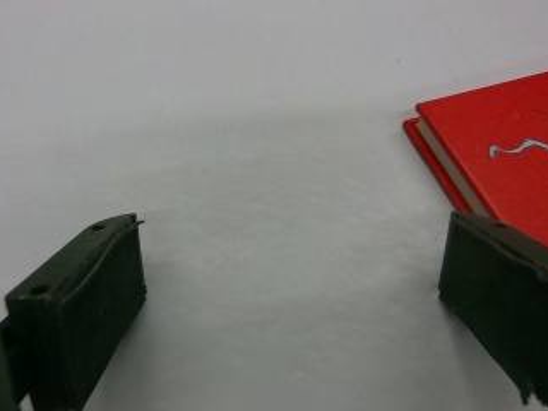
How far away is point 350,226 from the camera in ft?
0.362

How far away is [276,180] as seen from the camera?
118 millimetres

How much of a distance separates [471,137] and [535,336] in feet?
0.214

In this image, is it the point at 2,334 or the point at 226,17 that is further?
the point at 226,17

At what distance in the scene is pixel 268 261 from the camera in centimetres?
10.5

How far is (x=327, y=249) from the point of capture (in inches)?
4.20

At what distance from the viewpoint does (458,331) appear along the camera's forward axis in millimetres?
97

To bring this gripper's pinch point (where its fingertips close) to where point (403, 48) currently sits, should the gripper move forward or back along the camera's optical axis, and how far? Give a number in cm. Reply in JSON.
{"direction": "forward", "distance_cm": 3.6}

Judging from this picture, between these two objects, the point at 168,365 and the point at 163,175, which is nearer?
the point at 168,365

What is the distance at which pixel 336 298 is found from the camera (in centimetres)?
10.0

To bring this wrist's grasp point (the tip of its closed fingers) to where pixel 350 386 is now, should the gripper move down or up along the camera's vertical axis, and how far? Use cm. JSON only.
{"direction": "down", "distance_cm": 3.6}

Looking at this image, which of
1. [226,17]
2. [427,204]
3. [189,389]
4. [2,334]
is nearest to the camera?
[2,334]

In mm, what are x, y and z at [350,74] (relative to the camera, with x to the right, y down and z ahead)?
(29, -50, 142)

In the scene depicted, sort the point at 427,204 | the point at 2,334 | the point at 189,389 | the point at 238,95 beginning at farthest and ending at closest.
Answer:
the point at 238,95, the point at 427,204, the point at 189,389, the point at 2,334

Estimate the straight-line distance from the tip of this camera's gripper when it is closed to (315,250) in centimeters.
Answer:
1.1

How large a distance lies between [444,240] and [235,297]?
0.062m

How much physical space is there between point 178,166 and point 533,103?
0.115m

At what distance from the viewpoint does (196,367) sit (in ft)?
0.298

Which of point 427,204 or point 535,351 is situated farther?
point 427,204

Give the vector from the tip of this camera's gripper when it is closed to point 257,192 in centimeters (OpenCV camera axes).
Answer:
(-1.2, -1.2, 0.2)

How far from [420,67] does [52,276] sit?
14.1cm

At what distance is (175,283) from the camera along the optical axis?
0.101 meters

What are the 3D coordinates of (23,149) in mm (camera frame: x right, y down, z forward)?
(-84, -19, 122)

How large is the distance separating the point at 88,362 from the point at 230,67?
11.3 cm

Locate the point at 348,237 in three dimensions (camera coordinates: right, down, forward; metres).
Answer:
(0.022, 0.009, 0.109)

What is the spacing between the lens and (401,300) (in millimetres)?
100

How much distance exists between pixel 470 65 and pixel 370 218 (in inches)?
3.25
